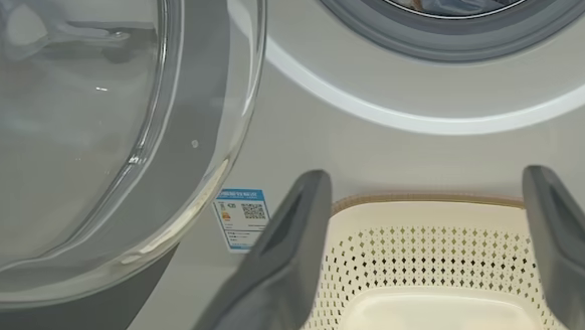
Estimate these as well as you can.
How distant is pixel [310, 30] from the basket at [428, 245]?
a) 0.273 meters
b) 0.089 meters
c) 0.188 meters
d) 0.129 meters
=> a
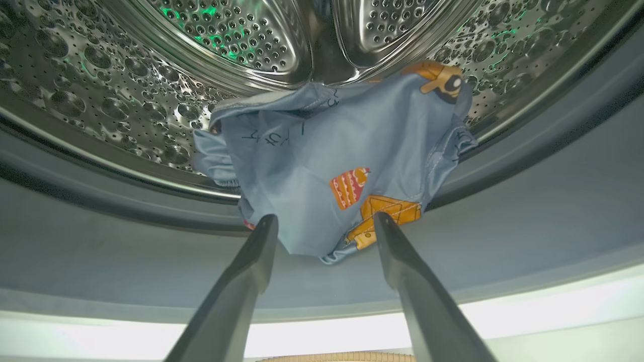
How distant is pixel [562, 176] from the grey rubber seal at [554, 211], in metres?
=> 0.022 meters
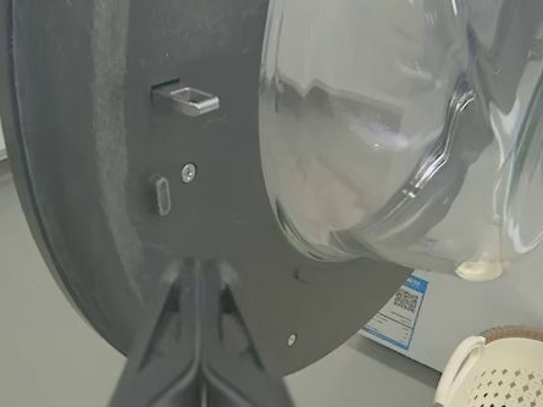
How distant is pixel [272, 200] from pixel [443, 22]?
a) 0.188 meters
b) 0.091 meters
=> b
